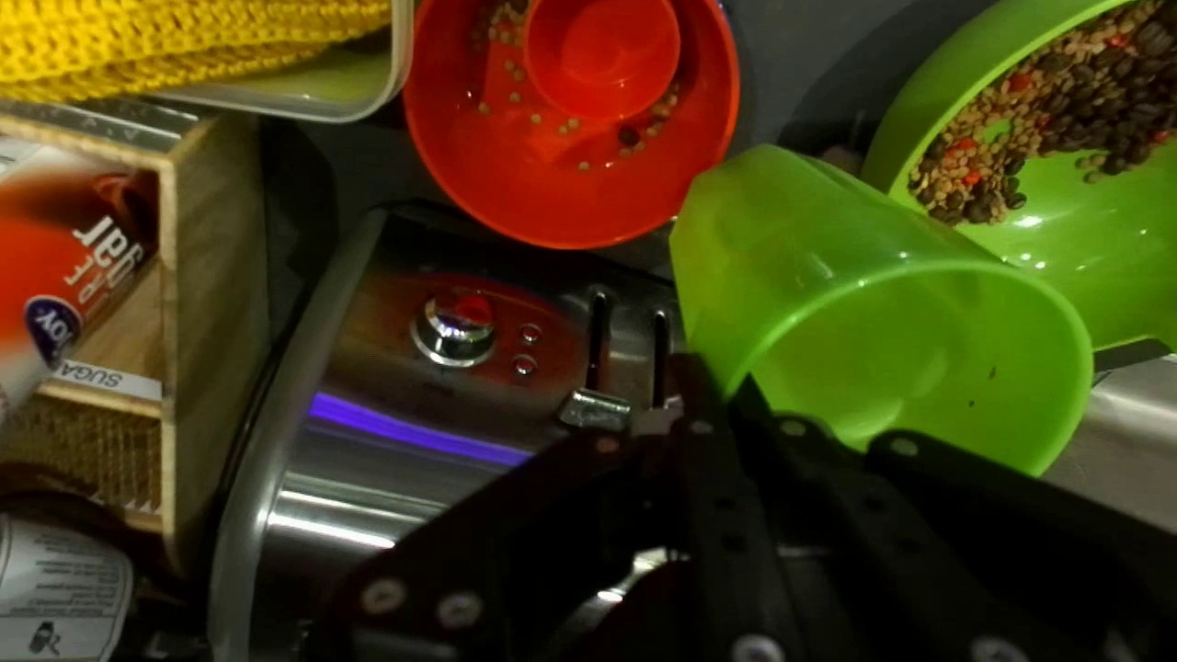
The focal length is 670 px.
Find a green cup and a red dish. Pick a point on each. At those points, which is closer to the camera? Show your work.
Green cup: at (893, 334), depth ≈ 20.0 cm
Red dish: at (565, 191), depth ≈ 34.3 cm
Compare the depths: 20.0 < 34.3
Closer: green cup
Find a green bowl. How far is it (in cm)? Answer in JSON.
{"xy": [1089, 235], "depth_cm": 34.2}
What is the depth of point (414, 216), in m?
0.351
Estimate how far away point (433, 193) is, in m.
0.373
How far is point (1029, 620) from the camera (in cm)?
7.4
